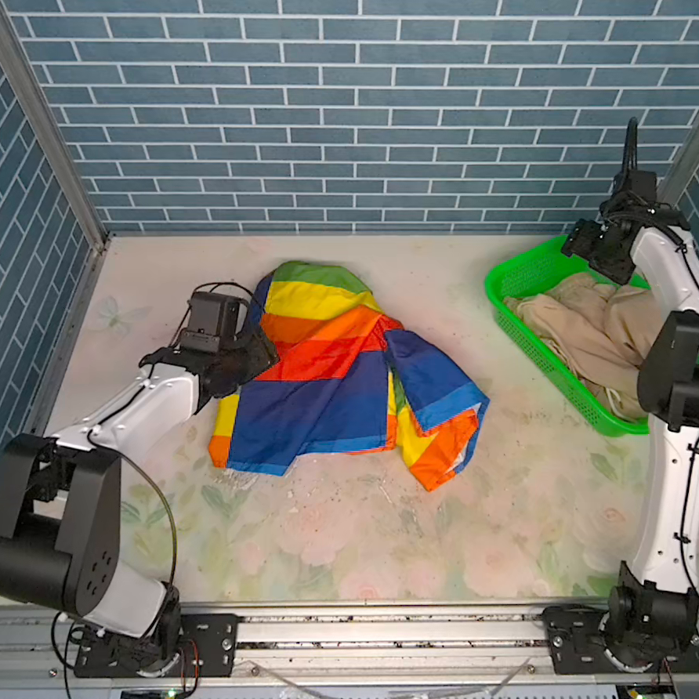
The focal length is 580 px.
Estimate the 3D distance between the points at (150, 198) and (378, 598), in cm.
87.4
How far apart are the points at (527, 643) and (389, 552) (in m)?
0.211
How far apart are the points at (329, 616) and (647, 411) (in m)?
0.495
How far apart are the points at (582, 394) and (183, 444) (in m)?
0.637
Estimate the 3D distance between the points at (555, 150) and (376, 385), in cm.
58.9
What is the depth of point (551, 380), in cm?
101.7
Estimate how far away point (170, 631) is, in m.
0.667
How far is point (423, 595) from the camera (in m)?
0.793
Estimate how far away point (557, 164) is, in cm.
115.3
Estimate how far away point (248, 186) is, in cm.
118.2
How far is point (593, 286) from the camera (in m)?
1.079
